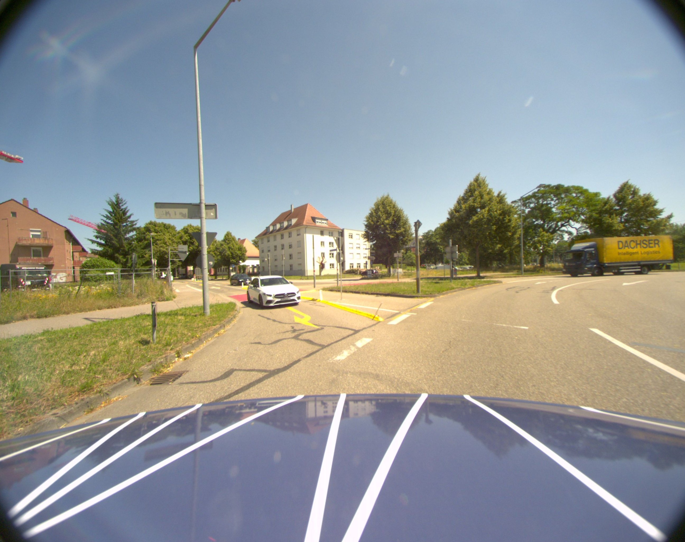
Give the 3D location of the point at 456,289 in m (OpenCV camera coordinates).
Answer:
(6.35, 0.90, 13.54)

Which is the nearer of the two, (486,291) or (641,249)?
(486,291)

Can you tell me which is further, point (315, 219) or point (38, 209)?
point (315, 219)

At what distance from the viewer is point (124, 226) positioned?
47.8m

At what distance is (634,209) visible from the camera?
2994 centimetres

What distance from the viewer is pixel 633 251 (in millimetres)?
21980

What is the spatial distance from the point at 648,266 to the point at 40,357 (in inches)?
1565

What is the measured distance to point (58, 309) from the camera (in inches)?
388

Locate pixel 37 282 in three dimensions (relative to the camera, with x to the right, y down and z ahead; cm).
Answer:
(-3073, 90, 2413)

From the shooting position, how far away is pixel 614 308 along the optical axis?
23.6 ft

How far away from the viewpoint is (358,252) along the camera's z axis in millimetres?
66509

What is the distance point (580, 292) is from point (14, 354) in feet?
62.7

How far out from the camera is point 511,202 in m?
25.3

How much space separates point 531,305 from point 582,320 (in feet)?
7.27

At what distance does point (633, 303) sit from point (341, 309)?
31.3 feet

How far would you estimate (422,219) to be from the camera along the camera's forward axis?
1207cm

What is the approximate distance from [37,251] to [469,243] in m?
60.9

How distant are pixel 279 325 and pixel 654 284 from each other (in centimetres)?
1856

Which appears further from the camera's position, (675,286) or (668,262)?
(668,262)

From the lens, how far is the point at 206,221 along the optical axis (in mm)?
8253

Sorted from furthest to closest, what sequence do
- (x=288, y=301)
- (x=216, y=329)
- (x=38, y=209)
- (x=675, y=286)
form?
(x=38, y=209) → (x=675, y=286) → (x=288, y=301) → (x=216, y=329)

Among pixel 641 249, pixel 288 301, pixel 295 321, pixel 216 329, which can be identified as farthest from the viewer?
pixel 641 249

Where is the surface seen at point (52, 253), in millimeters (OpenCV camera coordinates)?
(-48122, -3350, 39760)
